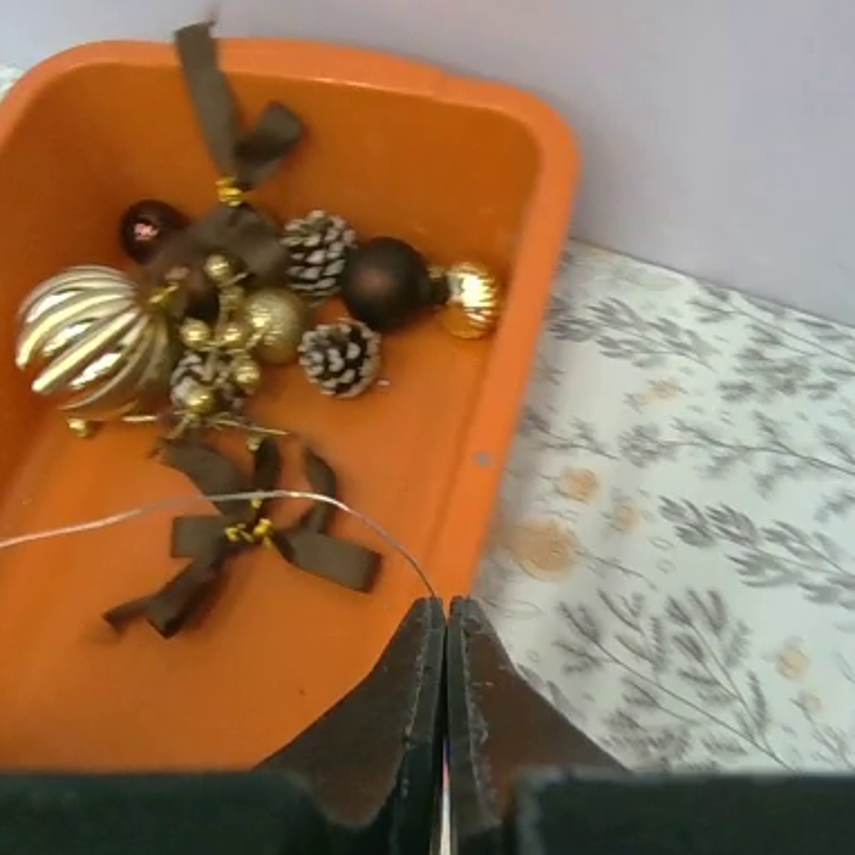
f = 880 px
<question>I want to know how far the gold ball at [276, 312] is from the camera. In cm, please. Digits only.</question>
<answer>43.6</answer>
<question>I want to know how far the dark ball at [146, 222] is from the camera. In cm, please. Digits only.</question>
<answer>47.4</answer>
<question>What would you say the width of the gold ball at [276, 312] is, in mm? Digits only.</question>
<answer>28</answer>
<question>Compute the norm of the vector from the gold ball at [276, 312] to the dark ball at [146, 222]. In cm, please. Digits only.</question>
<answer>10.5</answer>
